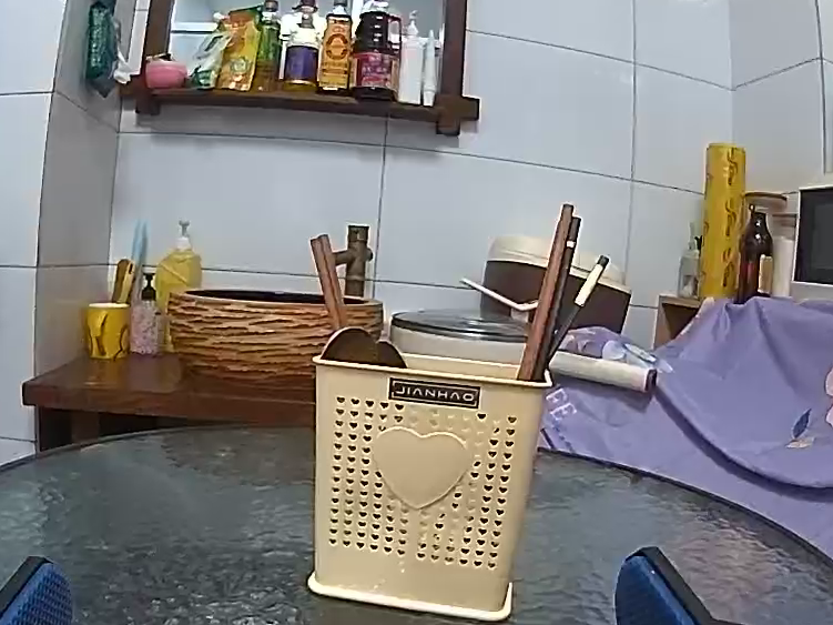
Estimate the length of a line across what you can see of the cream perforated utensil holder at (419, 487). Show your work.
Physical size ≈ 13.1 cm
Edges: (316, 466), (527, 497)
Size in pixels = √((527 - 316)² + (497 - 466)²) = 213 px
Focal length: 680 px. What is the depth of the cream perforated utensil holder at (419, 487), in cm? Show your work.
Depth = focal length · physical size / size in pixels = 680 · 13.1 / 213 = 41.8 cm
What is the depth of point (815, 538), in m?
0.73
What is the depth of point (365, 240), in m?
1.41
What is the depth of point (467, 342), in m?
1.06
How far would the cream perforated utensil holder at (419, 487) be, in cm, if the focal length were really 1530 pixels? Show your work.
Depth = focal length · physical size / size in pixels = 1530 · 13.1 / 213 = 94.1 cm
